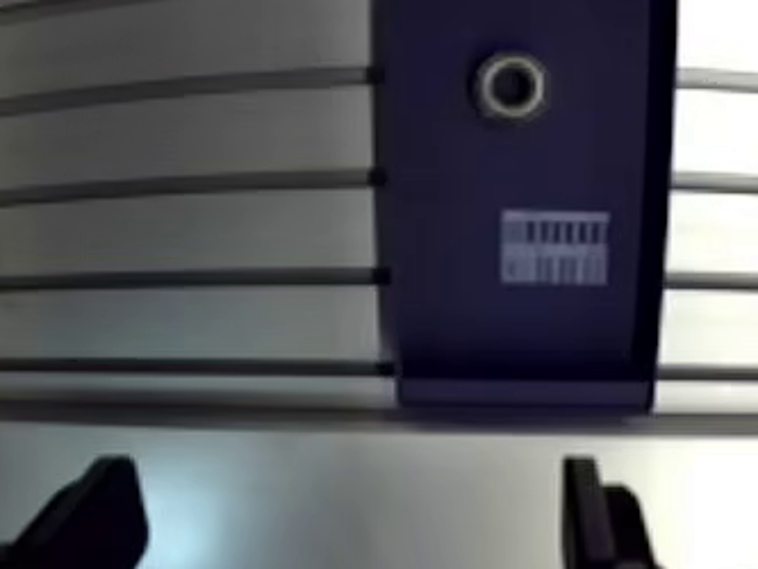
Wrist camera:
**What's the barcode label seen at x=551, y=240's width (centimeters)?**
3.5 centimetres

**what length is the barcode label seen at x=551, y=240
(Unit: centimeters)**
5.0 centimetres

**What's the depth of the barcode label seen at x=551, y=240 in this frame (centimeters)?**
41.2 centimetres

